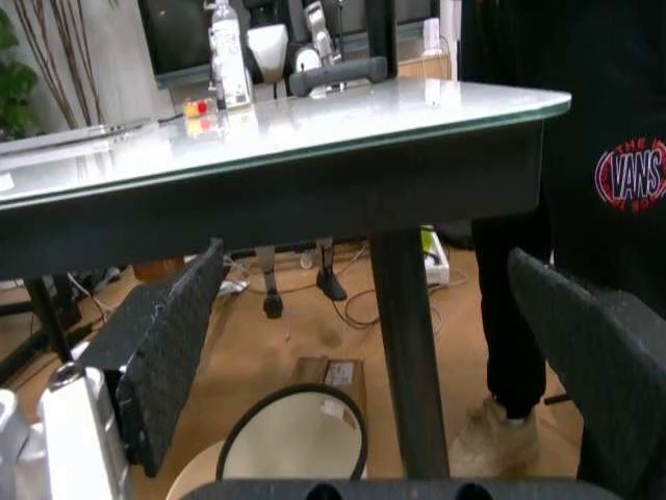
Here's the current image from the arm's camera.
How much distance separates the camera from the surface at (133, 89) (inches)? 101.3 in
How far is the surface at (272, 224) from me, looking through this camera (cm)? 20.7 cm
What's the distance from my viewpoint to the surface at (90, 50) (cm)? 251.1 cm
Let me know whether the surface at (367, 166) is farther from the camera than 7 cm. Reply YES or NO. YES
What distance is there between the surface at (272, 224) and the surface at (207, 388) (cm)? 127.0 cm
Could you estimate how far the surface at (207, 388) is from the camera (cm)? 132.7 cm
